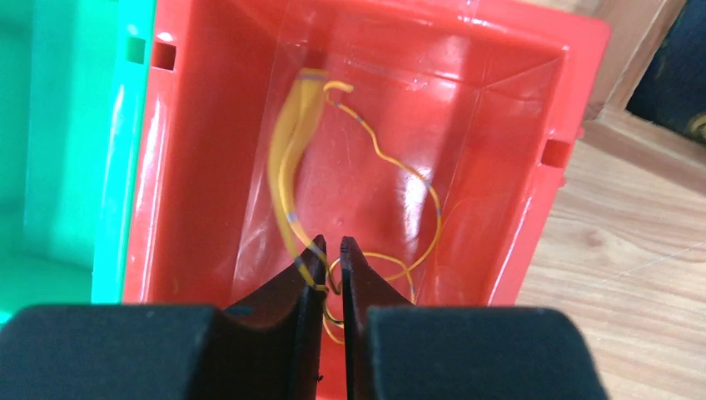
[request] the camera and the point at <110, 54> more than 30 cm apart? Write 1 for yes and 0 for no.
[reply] 0
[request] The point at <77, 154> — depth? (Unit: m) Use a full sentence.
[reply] Measured from the camera, the point at <77, 154> is 0.187 m away.
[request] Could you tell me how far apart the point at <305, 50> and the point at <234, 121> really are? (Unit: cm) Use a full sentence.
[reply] The distance of the point at <305, 50> from the point at <234, 121> is about 5.3 cm.
